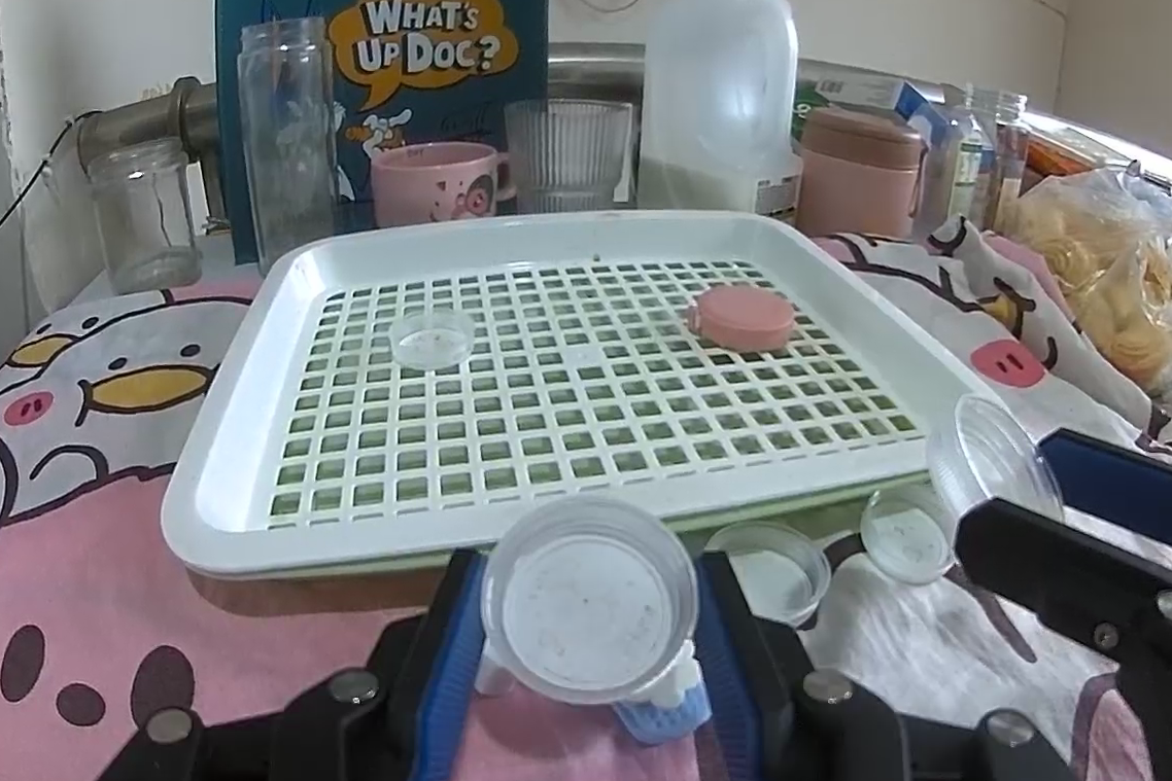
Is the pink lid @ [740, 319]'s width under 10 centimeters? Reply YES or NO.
YES.
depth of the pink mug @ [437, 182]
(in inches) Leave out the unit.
14.7
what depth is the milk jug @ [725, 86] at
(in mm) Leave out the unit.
396
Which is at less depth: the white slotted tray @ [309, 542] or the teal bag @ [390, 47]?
white slotted tray
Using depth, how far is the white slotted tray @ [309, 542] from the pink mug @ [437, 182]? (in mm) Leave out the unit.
279
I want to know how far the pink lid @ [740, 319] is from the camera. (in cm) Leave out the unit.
29.6
